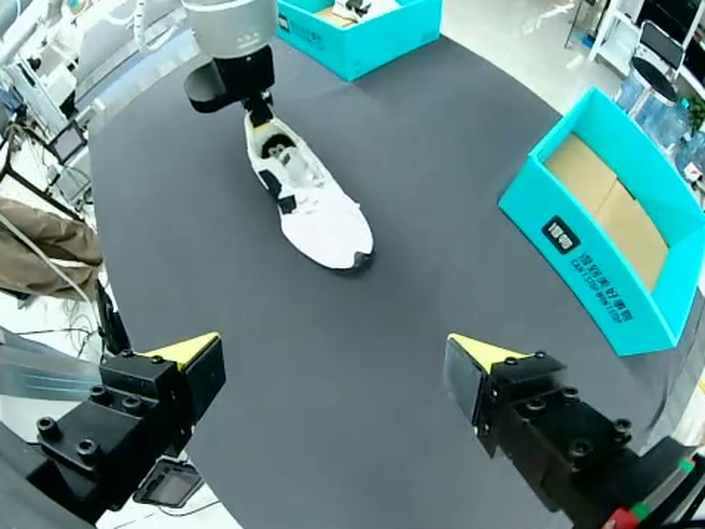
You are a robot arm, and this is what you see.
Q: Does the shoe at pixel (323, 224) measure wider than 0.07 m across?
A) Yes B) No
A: A
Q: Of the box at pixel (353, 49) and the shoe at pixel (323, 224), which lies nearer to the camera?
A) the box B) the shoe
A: B
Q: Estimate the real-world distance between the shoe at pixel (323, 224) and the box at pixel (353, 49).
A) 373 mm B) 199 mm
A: A
